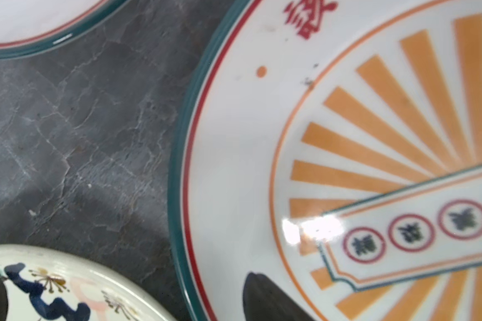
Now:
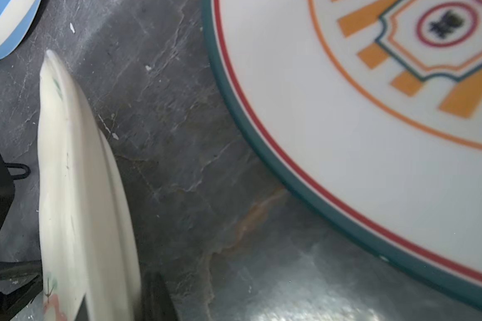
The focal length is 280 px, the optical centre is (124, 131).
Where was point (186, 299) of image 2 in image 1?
out of view
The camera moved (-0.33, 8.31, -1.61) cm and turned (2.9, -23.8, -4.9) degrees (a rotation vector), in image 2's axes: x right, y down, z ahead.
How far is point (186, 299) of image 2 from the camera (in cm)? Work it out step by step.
Same point in image 1: out of view, so can't triangulate
Depth ≈ 16.0 cm
